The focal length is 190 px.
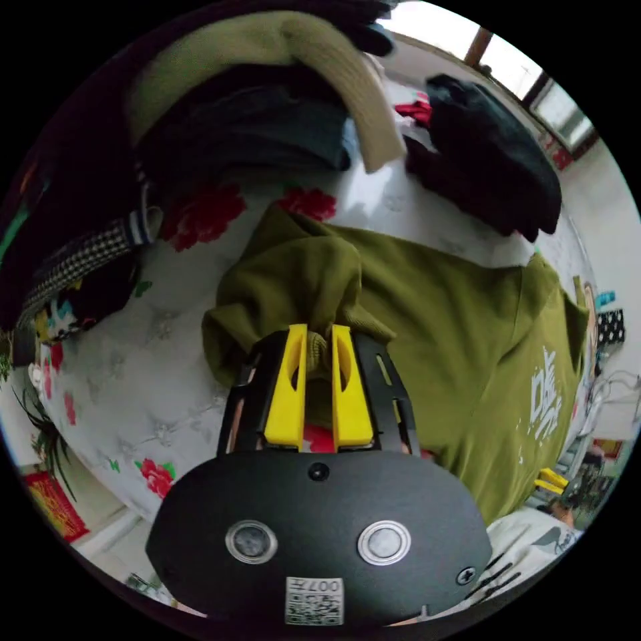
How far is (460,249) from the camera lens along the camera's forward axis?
0.694 feet

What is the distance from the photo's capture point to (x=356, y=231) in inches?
7.75

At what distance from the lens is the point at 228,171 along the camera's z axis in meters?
0.23

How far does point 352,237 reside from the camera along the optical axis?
20.0 centimetres

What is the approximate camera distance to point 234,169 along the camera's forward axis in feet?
0.74

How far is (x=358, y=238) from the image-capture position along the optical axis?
20.0 centimetres

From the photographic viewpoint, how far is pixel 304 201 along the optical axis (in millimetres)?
214

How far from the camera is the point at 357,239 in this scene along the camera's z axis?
201 mm
